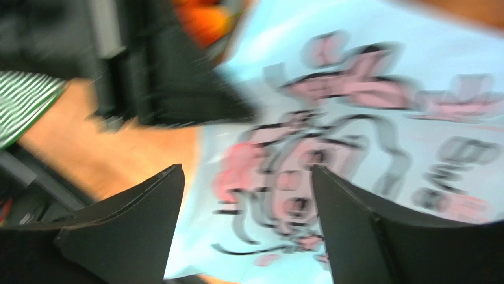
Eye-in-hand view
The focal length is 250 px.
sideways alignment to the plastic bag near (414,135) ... right 168 millimetres
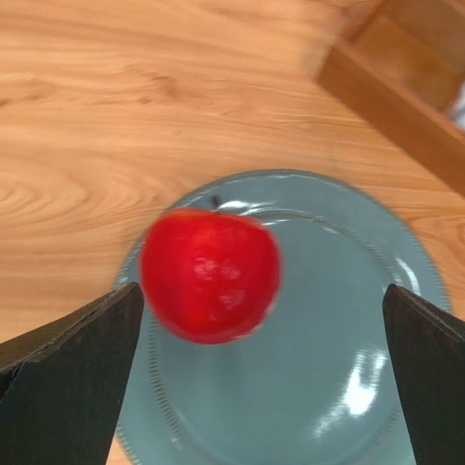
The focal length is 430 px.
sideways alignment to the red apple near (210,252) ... left 26 millimetres
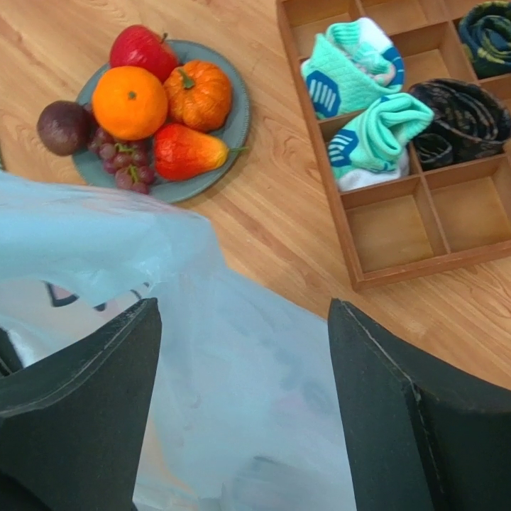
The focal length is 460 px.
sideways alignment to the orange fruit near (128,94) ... left 114 millimetres
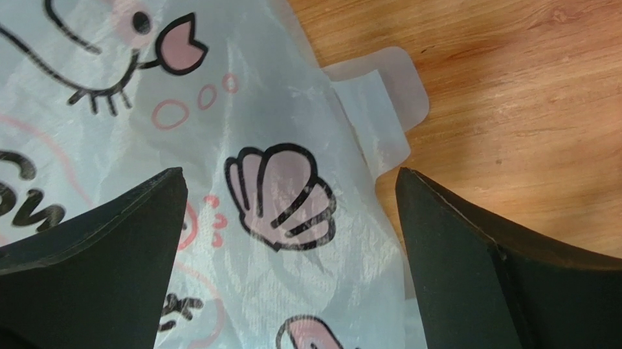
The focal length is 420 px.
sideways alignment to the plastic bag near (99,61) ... left 75 millimetres
